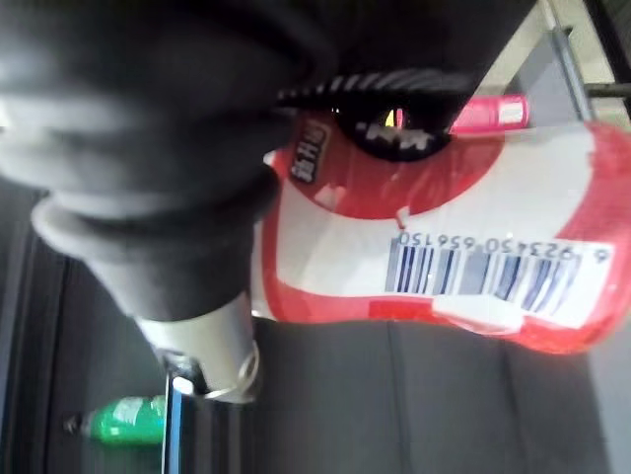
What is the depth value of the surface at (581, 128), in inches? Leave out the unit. 2.8
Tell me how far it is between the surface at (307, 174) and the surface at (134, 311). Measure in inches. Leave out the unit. 2.1
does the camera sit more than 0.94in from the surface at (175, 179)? Yes
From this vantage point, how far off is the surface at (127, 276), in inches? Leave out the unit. 2.4
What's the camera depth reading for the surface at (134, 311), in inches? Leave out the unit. 2.7
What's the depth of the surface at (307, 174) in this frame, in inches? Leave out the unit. 3.1
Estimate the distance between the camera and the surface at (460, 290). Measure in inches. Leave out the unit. 3.1
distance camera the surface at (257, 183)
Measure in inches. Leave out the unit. 2.4
